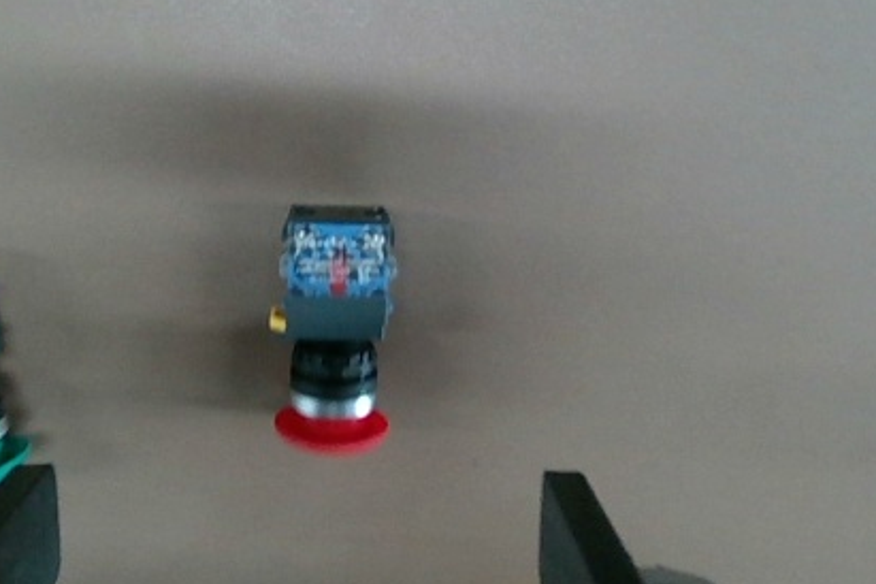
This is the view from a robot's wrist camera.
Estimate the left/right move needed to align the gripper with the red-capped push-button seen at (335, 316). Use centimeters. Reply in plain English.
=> Roughly 0.4 centimetres to the right for the red-capped push-button seen at (335, 316).
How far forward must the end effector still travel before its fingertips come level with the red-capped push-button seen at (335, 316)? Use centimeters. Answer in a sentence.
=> It's 9.8 centimetres.
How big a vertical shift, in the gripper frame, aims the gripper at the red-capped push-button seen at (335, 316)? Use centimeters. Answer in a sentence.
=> Moving 0.9 centimetres up aligns it.
